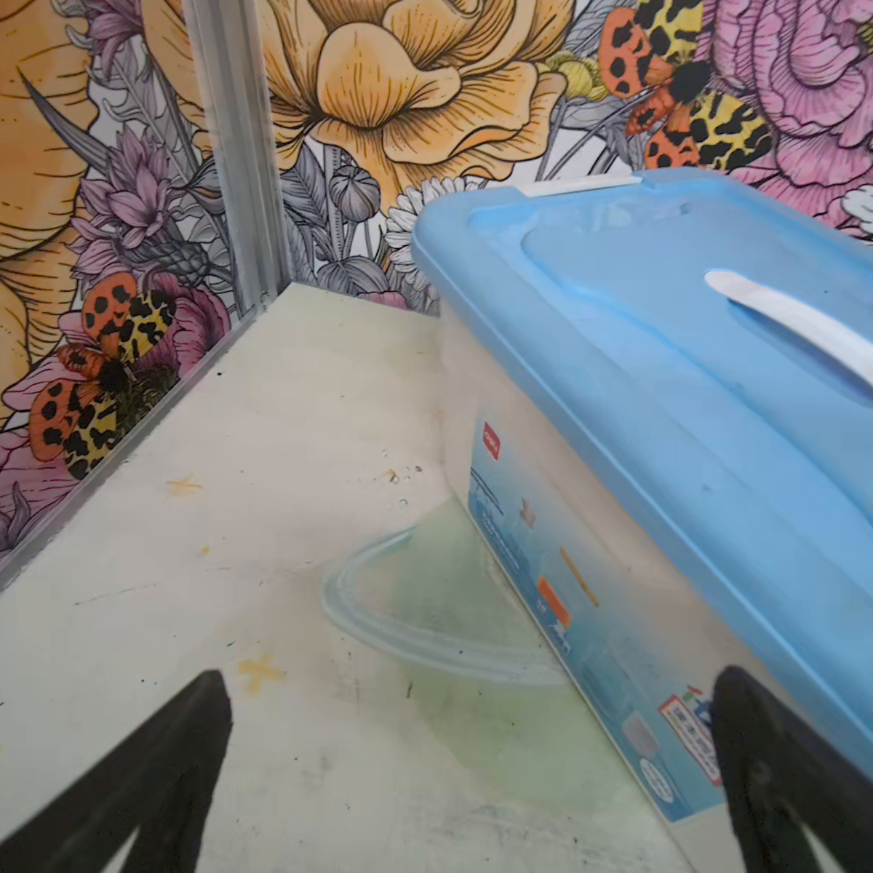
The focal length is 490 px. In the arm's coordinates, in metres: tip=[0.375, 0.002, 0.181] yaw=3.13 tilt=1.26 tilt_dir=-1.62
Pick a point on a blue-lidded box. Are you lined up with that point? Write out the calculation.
Blue-lidded box: pixel (815, 468)
Going straight down, the gripper lands at: (430, 839)
Gap right in the image ≈ 0.106 m
Gap up in the image ≈ 0.066 m
Image right, in the arm's axes = (cos(yaw), sin(yaw)) = (cos(3.13), sin(3.13)) = (-1.000, 0.012)
Image up, in the arm's axes = (-sin(yaw), cos(yaw)) = (-0.012, -1.000)
Move = gap right × image right + gap up × image up = 0.106 × (-1.000, 0.012) + 0.066 × (-0.012, -1.000) = (-0.107, -0.065) m
Goal = tip + move = (0.375, 0.002) + (-0.107, -0.065) = (0.268, -0.063) m
Length of the move = √((-0.107)² + (-0.065)²) = 0.125 m
Lined up (within 0.02 m)? 0.125 ≥ 0.02, so no
